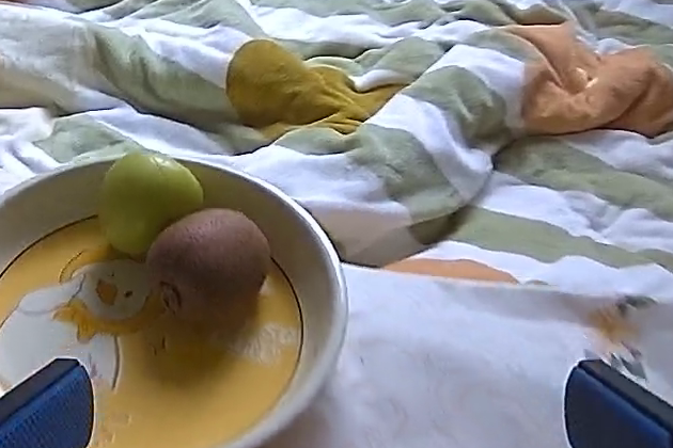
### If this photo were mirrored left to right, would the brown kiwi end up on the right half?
yes

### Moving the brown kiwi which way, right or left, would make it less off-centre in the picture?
right

